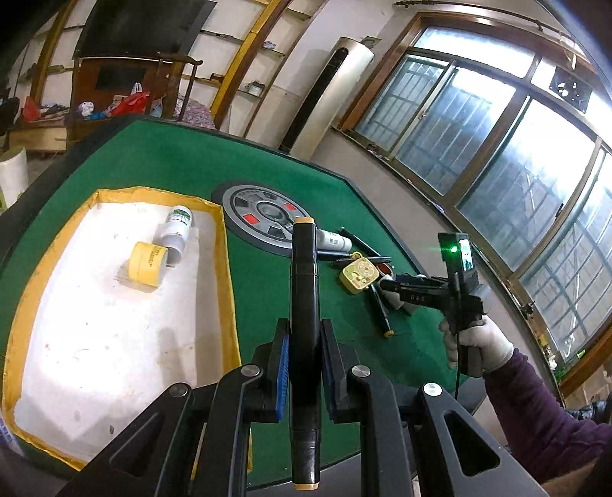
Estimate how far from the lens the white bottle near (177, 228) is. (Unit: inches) 10 inches
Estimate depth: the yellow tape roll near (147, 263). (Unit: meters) 0.19 meters
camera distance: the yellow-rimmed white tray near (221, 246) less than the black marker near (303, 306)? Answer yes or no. No
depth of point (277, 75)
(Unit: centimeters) 160 centimeters
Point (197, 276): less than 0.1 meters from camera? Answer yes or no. No
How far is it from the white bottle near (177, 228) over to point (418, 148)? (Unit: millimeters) 1833 millimeters
